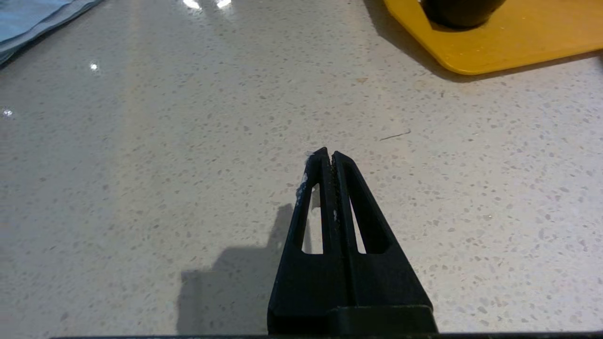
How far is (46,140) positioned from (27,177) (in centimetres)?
3.4

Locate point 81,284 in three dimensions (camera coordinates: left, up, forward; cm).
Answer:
(14.5, -7.4, 19.9)

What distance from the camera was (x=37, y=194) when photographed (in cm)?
22.9

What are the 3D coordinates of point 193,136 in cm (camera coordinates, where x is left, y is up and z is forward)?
(8.6, 2.9, 24.4)

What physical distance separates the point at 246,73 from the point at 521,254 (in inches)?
9.82

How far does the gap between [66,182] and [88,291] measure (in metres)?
0.089

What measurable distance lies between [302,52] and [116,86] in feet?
0.561

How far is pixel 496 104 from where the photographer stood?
241 mm

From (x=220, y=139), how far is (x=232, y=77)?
0.063 meters

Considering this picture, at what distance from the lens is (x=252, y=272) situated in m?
0.196

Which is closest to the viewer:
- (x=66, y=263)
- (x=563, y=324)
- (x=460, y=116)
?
(x=563, y=324)

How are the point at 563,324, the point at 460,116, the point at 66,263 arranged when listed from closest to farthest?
1. the point at 563,324
2. the point at 66,263
3. the point at 460,116

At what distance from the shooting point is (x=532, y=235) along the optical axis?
0.197 meters

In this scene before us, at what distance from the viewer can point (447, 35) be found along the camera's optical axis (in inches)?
10.72

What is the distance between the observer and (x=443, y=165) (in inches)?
8.70

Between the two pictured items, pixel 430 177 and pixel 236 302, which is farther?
pixel 430 177

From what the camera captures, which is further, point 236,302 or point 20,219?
point 20,219

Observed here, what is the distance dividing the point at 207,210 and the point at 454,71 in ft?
0.726

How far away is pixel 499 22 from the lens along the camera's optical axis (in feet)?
0.925

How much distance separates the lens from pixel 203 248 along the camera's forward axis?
205 mm

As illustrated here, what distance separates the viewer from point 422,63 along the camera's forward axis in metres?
0.263

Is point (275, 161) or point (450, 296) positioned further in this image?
point (275, 161)

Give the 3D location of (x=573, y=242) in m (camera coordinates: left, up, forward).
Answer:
(-0.177, -0.046, 0.194)
